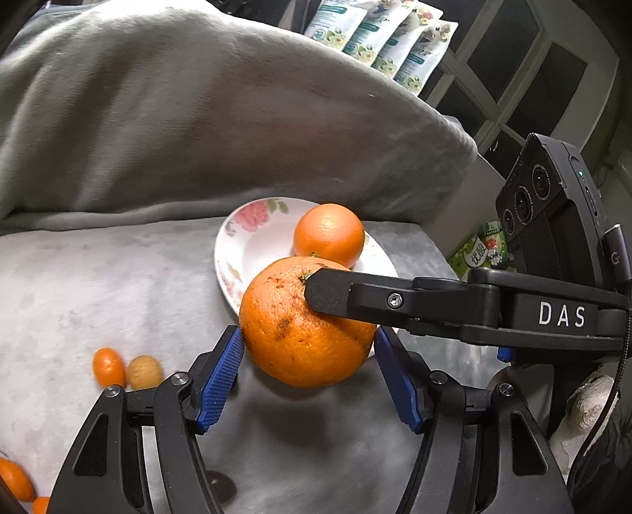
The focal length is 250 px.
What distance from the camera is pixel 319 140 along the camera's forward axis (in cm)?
22.7

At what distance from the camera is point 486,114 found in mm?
1217

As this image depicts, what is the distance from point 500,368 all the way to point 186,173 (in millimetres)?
449

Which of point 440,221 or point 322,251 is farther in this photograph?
point 440,221

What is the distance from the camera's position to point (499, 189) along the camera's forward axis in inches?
19.31

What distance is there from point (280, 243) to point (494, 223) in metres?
0.669

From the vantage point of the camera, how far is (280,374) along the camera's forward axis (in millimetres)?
101

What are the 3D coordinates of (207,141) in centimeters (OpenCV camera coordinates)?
(-8.9, -9.6, 17.5)

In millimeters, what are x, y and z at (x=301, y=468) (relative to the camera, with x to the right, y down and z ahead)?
(-8, 139, 119)

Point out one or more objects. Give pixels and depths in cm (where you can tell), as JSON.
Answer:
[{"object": "dark fruit", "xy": [222, 485]}, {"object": "grey pillow", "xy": [193, 117], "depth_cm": 15.1}, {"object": "kumquat", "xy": [109, 366], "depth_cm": 9.9}, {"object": "tan fruit", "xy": [144, 372], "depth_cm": 10.9}]

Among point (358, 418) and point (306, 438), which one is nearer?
point (306, 438)

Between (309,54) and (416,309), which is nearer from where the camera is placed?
(416,309)

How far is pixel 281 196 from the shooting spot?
27.0 cm

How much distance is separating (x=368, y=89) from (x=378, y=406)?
0.935 feet

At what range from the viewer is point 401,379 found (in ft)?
0.250

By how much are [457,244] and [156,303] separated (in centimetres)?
74.7

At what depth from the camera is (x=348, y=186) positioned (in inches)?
11.64

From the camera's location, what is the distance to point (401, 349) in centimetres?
9.1
